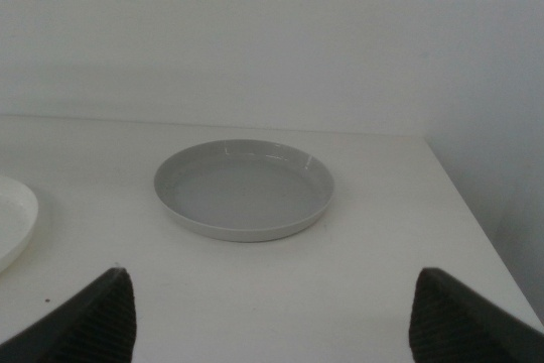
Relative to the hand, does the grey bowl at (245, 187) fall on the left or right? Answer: left
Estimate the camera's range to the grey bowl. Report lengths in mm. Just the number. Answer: 484
